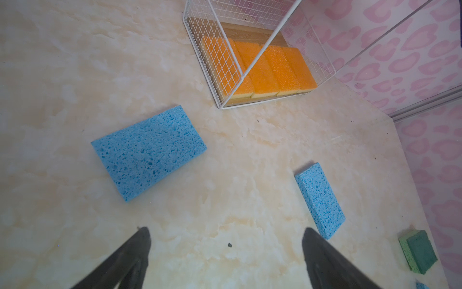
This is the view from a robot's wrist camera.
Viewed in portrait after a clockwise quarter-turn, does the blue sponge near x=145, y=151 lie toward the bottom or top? top
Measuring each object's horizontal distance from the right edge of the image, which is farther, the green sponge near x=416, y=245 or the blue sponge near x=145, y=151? the blue sponge
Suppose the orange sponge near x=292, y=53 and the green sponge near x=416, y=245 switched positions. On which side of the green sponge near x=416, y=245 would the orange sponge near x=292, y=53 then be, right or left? right
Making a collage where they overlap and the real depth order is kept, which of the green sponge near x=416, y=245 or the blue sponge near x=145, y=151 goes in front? the blue sponge
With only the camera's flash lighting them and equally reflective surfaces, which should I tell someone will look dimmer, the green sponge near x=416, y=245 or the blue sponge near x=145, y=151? the green sponge
